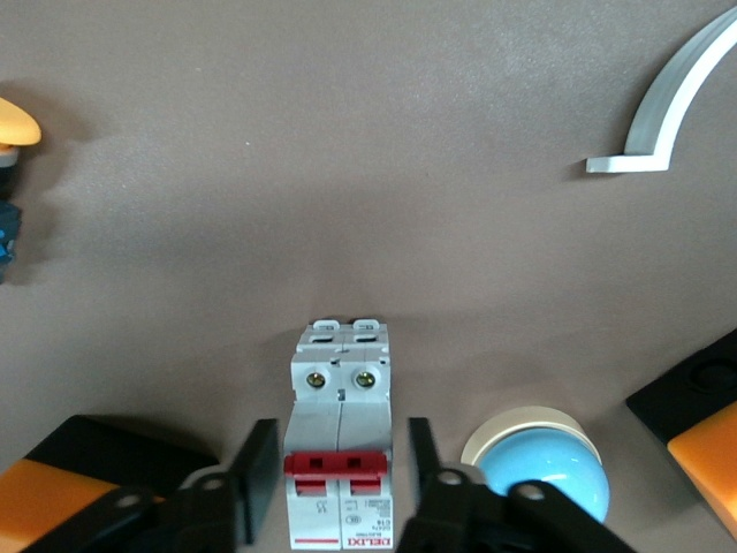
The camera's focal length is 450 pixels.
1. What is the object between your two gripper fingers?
A circuit breaker
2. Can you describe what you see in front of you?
Several objects rest on a plain grey-brown surface, with my black gripper fingers reaching in from the bottom edge. Between the fingers is a pale circuit breaker with a red switch, and to its right is a round blue dome on a cream base. There are also black and orange objects near the lower corners, a curved silver-grey piece at the upper right and a partly visible yellow and blue item at the left edge.
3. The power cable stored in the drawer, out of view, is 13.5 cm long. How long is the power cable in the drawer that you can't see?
The power cable in the drawer is 13.5 cm long.
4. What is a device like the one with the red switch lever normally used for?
Cutting off electrical current
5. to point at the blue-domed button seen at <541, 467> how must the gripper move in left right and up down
right 0.08 m and down 0.02 m
